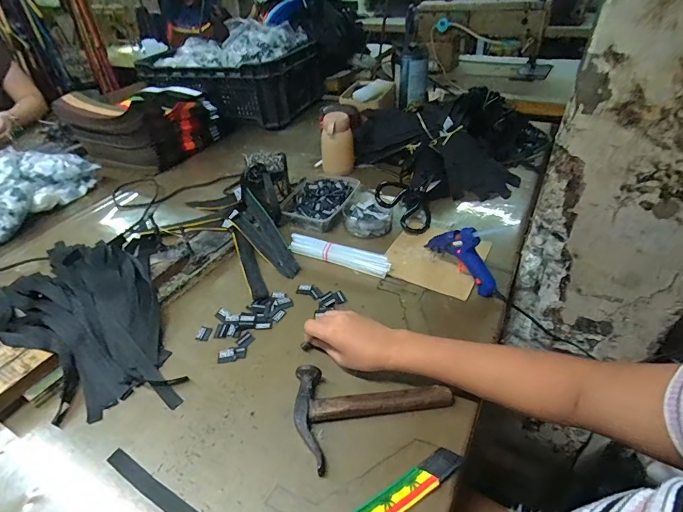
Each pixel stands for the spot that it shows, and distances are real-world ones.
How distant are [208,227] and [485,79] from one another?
121.5 centimetres

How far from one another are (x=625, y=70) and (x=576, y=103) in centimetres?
5.2

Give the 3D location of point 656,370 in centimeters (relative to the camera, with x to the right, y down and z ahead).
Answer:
(28.1, 10.2, 34.4)

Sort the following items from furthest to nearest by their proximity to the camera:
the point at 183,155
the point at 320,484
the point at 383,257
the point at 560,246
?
the point at 183,155 > the point at 383,257 > the point at 560,246 > the point at 320,484

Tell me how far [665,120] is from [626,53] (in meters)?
0.08

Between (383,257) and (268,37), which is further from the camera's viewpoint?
(268,37)

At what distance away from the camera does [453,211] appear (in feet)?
2.56

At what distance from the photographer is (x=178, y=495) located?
1.317 ft

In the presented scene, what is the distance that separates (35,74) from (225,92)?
1333 millimetres

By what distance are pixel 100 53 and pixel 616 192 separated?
8.284 ft

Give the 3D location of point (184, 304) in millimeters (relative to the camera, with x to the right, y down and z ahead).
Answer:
(-252, 78, 619)

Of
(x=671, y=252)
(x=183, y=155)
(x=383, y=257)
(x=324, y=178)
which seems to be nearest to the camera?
(x=671, y=252)

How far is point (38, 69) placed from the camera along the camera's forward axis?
186.7 cm

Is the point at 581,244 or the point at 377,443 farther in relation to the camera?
the point at 581,244

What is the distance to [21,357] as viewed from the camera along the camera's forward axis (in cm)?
49.9

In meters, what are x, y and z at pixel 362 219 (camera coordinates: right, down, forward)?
(0.040, -0.071, 0.742)

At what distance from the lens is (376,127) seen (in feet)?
3.30

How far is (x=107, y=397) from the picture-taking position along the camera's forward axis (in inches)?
19.22

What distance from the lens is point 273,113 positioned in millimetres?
1207

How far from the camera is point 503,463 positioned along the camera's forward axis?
2.863ft

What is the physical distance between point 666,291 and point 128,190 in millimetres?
1047

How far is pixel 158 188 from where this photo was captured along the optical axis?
3.030 feet

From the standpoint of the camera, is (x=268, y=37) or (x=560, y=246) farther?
(x=268, y=37)
